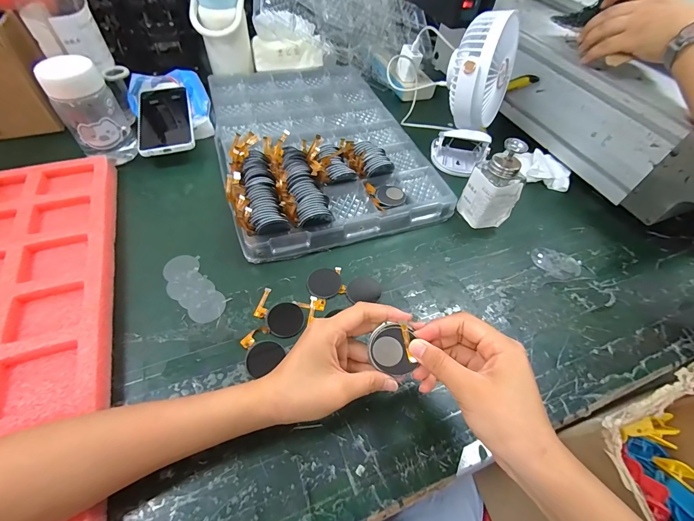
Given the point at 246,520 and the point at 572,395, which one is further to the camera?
the point at 572,395

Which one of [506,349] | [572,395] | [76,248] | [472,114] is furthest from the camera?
[472,114]

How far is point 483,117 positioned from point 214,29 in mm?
487

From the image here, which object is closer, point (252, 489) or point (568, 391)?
point (252, 489)

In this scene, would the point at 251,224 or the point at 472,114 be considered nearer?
the point at 251,224

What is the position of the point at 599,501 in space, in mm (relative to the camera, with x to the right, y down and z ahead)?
(146, 139, 184)

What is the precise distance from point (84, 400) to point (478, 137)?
1.911 feet

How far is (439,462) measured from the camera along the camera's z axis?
0.282 meters

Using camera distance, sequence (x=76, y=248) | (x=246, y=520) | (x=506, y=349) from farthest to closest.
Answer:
(x=76, y=248) > (x=246, y=520) > (x=506, y=349)

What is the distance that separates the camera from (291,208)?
1.258 ft

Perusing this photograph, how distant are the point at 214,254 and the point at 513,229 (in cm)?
41.7

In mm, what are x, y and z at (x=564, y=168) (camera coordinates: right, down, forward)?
(364, -154, 531)

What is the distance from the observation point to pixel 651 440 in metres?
0.458

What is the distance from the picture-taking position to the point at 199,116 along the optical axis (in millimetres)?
523

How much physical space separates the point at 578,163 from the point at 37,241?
29.66 inches

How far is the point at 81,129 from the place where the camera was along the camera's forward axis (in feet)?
1.391

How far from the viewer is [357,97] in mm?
628

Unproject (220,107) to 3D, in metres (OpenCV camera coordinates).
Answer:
(-0.223, -0.270, 0.560)

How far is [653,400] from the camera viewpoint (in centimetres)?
26.3

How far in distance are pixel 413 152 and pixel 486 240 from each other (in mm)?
192

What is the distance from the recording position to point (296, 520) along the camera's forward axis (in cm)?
25.2

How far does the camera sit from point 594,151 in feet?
1.571

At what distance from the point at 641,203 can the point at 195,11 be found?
2.494 ft
